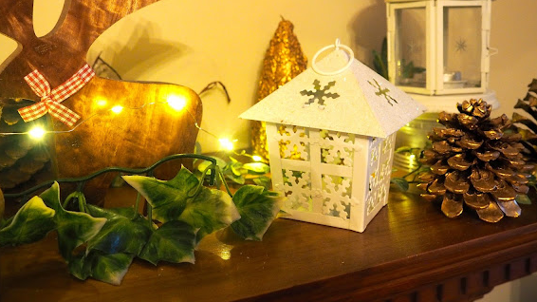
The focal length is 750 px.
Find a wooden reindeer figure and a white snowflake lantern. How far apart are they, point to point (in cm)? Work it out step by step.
Wooden reindeer figure: at (80, 85), depth ≈ 61.0 cm
White snowflake lantern: at (333, 140), depth ≈ 59.0 cm
Difference across the image ≈ 20.9 cm
Depth difference = 61.0 − 59.0 = 2.0 cm
Distance = √(difference across the image² + depth difference²) = √(20.9² + 2.0²) = 21.0 cm
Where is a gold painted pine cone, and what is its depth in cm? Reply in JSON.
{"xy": [475, 163], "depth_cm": 62.5}
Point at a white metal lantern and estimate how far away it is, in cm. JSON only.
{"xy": [441, 15], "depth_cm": 74.1}
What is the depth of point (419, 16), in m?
0.764
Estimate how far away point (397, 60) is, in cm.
79.2
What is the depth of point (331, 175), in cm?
59.5
